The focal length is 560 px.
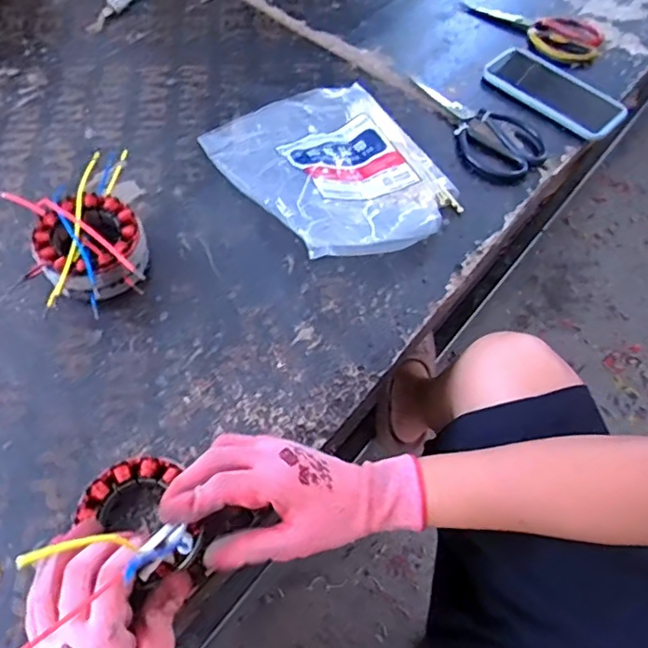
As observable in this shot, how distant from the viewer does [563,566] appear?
419 millimetres

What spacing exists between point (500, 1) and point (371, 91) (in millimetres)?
348

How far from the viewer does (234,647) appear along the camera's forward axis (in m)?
0.851

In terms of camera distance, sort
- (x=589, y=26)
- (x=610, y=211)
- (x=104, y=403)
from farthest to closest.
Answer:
(x=610, y=211)
(x=589, y=26)
(x=104, y=403)

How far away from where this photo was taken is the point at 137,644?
1.114 feet

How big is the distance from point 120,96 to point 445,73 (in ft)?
1.309

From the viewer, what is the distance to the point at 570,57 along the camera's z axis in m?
0.732

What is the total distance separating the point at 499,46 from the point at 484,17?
7.6 centimetres

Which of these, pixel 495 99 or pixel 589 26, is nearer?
pixel 495 99

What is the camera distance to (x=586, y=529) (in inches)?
14.50

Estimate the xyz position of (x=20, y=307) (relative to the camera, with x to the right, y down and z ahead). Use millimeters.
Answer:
(-269, -14, 496)

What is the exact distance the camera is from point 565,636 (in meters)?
0.407

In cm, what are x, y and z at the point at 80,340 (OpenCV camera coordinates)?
(-21.1, 1.4, 48.5)

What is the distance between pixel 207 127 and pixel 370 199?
218mm

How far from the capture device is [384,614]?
0.888 meters

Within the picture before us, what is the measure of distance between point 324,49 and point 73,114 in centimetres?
31.7

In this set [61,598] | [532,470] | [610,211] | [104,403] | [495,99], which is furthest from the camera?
[610,211]

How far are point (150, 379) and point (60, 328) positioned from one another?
0.097m

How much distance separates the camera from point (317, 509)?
0.363 metres

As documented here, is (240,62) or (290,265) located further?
(240,62)

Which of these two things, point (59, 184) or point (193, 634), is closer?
point (59, 184)

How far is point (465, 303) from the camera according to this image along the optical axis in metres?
1.027

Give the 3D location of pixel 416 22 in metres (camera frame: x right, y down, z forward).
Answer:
(0.129, -0.421, 0.783)
